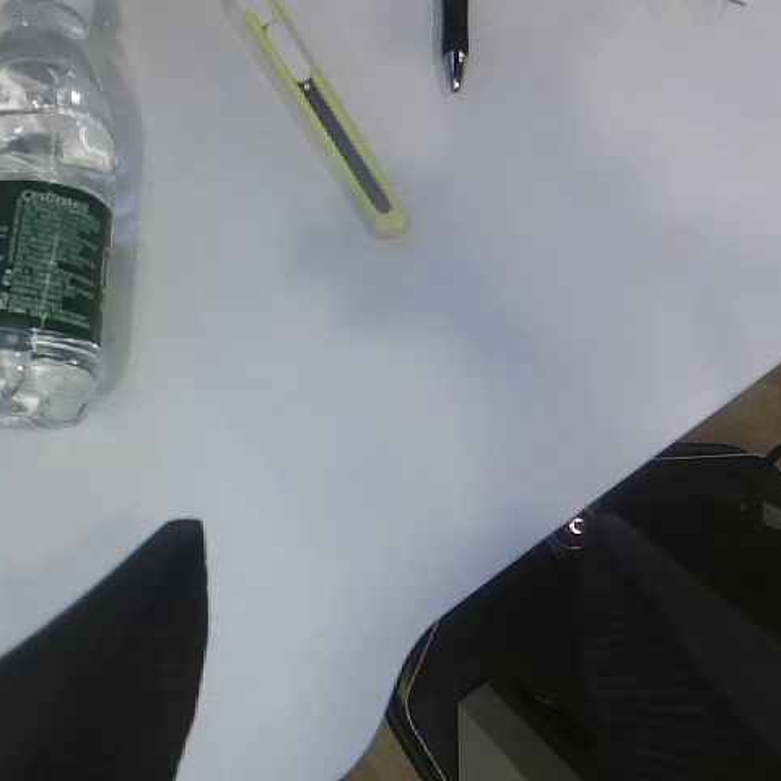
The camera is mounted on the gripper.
If the end effector should aim straight at the knife at (327, 122), what in-plane move is needed? Give it in meters. Use a full sentence.
Answer:
To line the gripper up with the knife at (327, 122), it should move 0.025 m to the left and 0.046 m up.
vertical offset of the bottle at (18, 244) from the tool axis in the tool frame? Give it in meters. Use a full sentence.
Answer:
To bring the jaws onto the bottle at (18, 244) vertically in the wrist view, the gripper should travel 0.012 m up.
Give the horizontal offset in the image from the fingertips to the bottle at (18, 244). Give it in meters. Use a full sentence.
Answer:
The lateral shift required before the jaws line up with the bottle at (18, 244) is 0.125 m to the left.
Along the gripper's pointing direction, would the bottle at (18, 244) lie beyond a 0.4 m advance?
Answer:
no
